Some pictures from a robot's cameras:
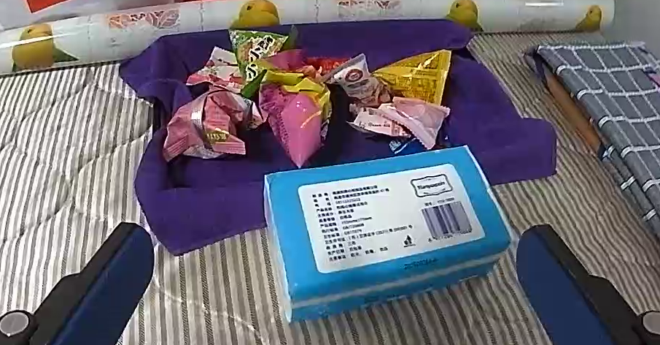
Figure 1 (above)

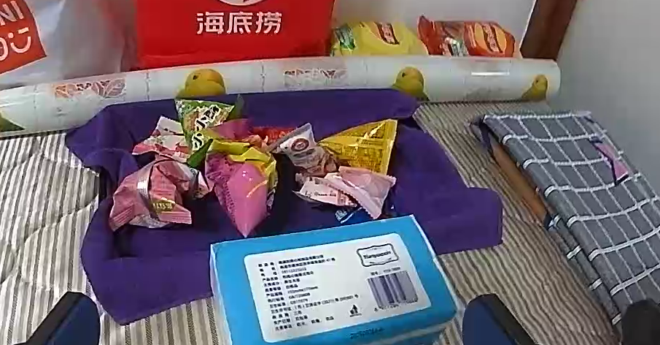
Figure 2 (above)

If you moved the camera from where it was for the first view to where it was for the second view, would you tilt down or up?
up
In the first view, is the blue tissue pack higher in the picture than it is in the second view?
yes
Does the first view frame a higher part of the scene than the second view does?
no
